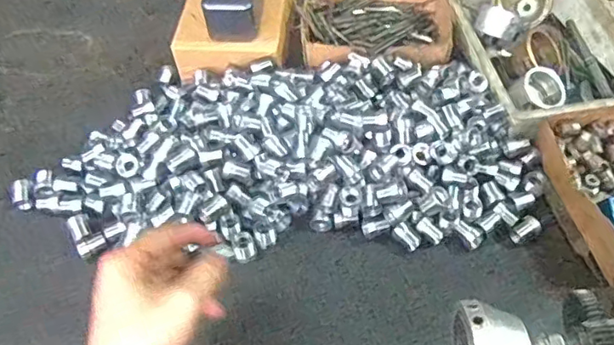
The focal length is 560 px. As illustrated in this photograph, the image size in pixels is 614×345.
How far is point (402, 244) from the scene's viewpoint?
0.51 meters

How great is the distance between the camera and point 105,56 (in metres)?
0.70

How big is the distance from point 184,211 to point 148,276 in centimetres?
15.4

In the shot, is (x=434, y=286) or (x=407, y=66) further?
(x=407, y=66)

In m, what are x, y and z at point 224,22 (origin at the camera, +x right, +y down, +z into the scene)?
(-0.086, -0.159, 0.594)

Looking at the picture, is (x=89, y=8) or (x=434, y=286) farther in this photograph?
(x=89, y=8)

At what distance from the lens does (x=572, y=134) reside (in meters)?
0.53

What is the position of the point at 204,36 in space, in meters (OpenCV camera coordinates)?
(-0.113, -0.152, 0.626)

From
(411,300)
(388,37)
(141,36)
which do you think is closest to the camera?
(411,300)

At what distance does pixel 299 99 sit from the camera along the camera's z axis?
55.2cm

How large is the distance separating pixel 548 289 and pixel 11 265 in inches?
18.66

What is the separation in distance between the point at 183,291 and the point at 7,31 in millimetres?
558

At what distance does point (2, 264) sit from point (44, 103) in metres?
0.20

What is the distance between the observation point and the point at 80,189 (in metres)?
0.55

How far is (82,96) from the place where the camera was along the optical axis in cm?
65.7

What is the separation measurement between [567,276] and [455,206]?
0.374ft

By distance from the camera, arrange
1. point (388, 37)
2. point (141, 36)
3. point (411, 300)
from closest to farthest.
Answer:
point (411, 300) → point (388, 37) → point (141, 36)

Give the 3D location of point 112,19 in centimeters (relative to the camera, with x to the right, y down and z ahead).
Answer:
(-25.0, -19.7, 73.3)

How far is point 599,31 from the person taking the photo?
618 mm

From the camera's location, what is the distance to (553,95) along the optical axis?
0.56 meters

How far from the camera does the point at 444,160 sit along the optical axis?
52.7cm

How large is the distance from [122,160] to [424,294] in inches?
11.82

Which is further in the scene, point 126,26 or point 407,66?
point 126,26
